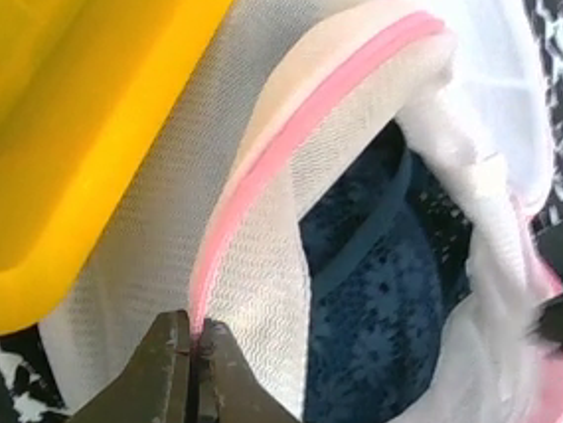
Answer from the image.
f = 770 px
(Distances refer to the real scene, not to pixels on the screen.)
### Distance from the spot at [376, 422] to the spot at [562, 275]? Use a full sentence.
As the crow flies, the spot at [562, 275] to the spot at [376, 422] is 0.235 meters.

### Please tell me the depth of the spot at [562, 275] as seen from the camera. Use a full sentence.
Seen from the camera, the spot at [562, 275] lies at a depth of 0.416 meters.

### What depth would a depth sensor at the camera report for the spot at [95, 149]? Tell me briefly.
The spot at [95, 149] sits 0.158 meters from the camera.

